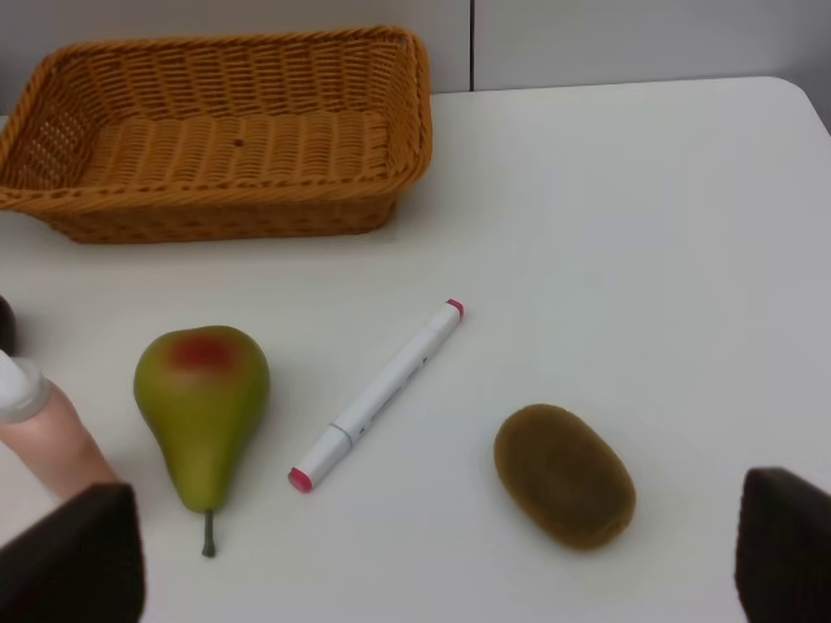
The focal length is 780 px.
side offset from the fingertips to the marker (cm; count right as positive):
-2.5
jaw tips to the marker forward along the tool axis (cm):
29.7
